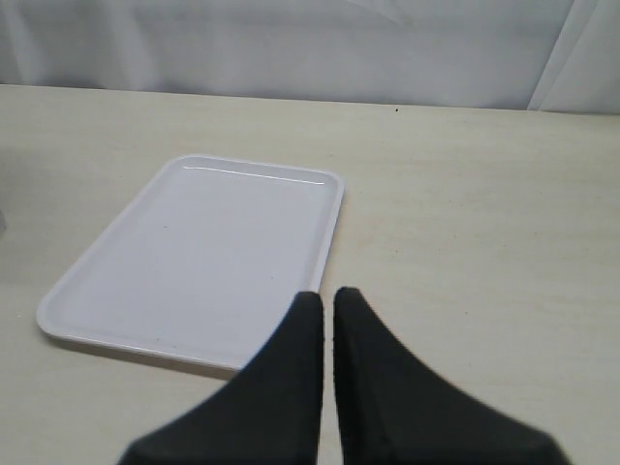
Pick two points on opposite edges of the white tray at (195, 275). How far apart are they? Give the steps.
Actual size ≈ 19.6 cm
Opposite edges: (98, 239), (320, 278)
Size in the image = √((320 - 98)² + (278 - 239)²) = 225 px
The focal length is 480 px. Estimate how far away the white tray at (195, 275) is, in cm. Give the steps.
Depth = focal length × actual size / size in the image = 480 × 19.6 / 225 = 41.8 cm
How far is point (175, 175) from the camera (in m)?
0.518
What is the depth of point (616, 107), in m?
0.662
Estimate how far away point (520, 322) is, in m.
0.359
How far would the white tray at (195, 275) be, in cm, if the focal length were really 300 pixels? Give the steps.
Depth = focal length × actual size / size in the image = 300 × 19.6 / 225 = 26.1 cm
